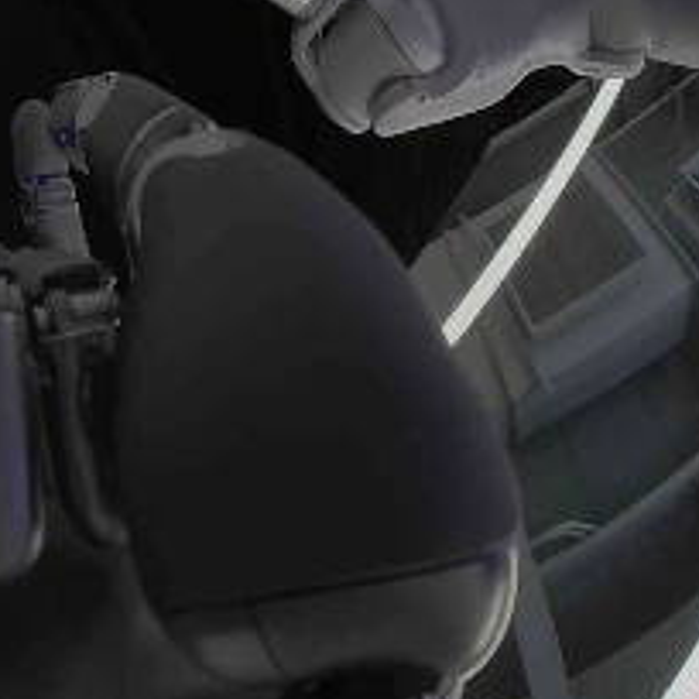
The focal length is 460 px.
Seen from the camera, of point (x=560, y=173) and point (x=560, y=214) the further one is point (x=560, y=214).
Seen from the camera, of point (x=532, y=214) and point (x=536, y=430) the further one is point (x=536, y=430).
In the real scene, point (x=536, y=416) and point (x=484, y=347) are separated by 0.40 meters, point to point.
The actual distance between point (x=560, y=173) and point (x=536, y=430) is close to 1.09 meters.
